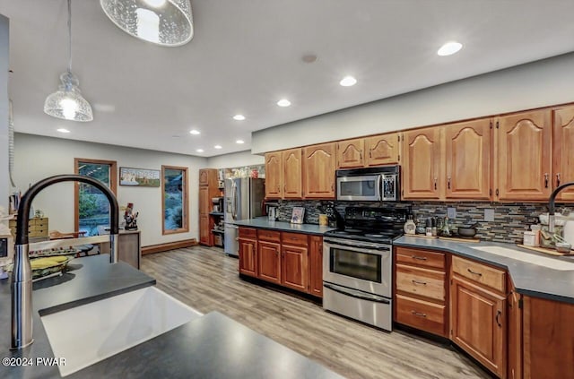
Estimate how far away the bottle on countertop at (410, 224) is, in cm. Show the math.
Edge pixels: (409, 214), (409, 235)
Physical span ≈ 24.1 cm
Apparent span = 235 - 214 = 21 px
Focal length ≈ 250 px
Distance = focal length · physical span / apparent span = 250 · 24.1 / 21 = 286.9 cm
